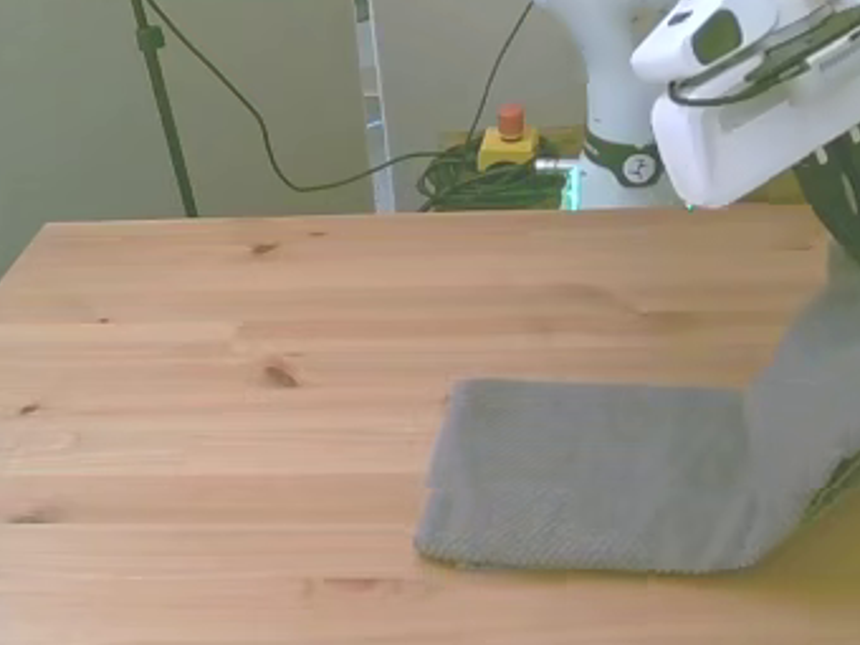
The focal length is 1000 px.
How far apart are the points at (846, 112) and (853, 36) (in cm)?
4.5
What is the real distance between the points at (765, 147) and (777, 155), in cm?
1.0
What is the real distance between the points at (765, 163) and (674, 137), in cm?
5.9
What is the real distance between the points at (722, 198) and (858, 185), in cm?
10.0
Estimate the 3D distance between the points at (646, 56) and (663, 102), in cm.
2.9
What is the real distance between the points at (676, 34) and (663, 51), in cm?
1.5
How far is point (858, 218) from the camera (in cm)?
62.8
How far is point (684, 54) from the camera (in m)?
0.558
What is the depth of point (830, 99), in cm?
60.2
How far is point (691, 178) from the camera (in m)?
0.585
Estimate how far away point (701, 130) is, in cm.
57.7
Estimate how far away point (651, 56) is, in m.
0.586
